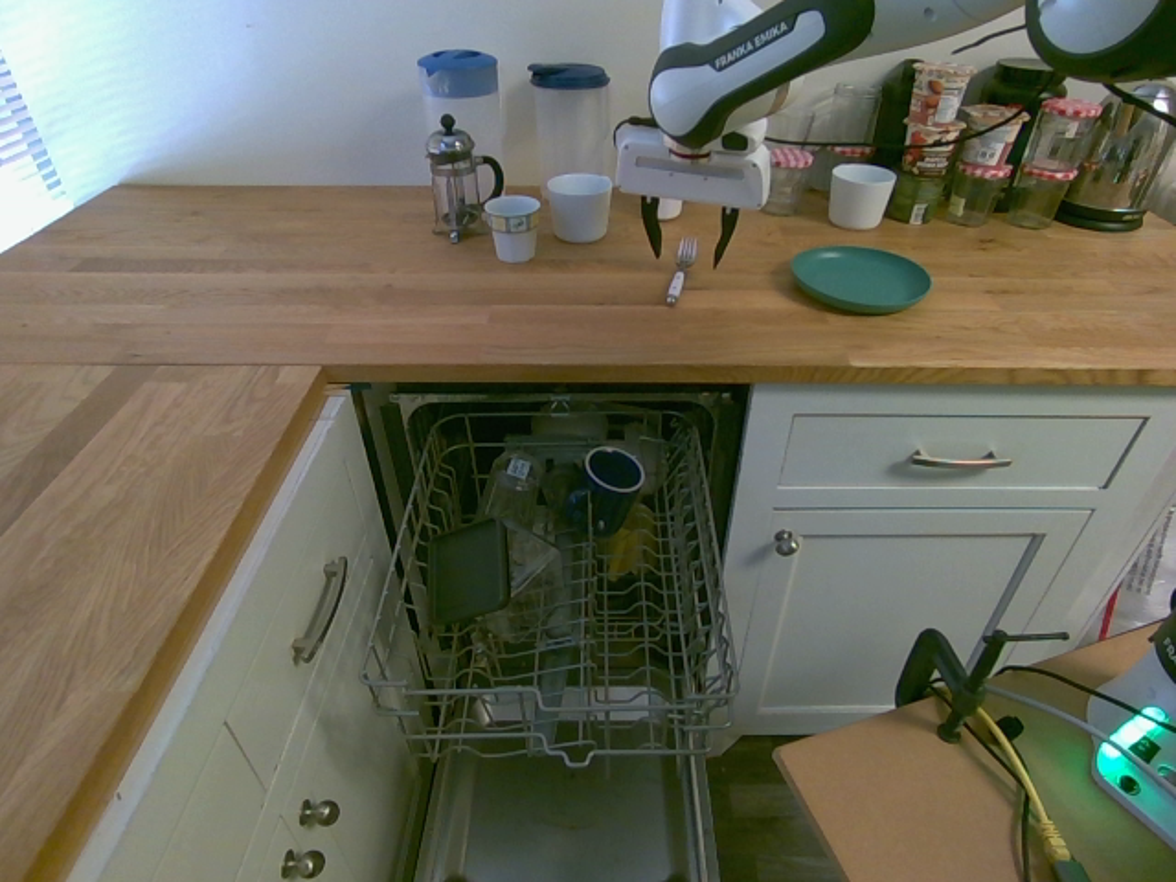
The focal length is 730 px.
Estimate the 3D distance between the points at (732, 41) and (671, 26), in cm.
16.7
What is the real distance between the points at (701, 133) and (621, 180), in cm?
24.5
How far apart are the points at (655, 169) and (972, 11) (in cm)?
44.2
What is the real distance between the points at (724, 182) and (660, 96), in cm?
20.5
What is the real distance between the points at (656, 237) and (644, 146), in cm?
13.3
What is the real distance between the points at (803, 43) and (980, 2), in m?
0.135
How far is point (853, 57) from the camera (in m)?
0.630
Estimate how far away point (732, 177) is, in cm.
91.6
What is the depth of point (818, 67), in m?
0.641
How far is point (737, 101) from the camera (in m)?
0.699
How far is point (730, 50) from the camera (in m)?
0.675
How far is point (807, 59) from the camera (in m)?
0.631
